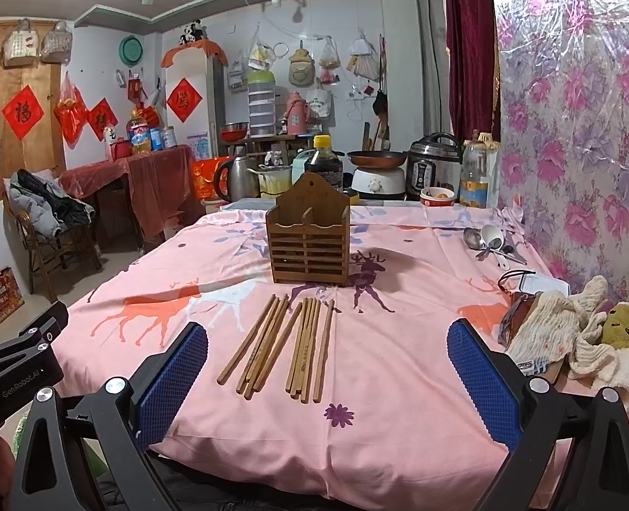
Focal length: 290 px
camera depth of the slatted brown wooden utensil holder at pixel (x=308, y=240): 51.8 centimeters
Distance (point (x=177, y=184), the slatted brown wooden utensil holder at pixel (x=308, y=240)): 201.5 centimeters
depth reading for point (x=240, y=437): 25.8 centimeters
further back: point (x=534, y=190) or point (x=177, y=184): Point (x=177, y=184)
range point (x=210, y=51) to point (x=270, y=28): 63.3 centimeters
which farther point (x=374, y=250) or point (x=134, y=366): Point (x=374, y=250)
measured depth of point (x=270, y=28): 221.2 centimeters
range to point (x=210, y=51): 213.5 centimeters
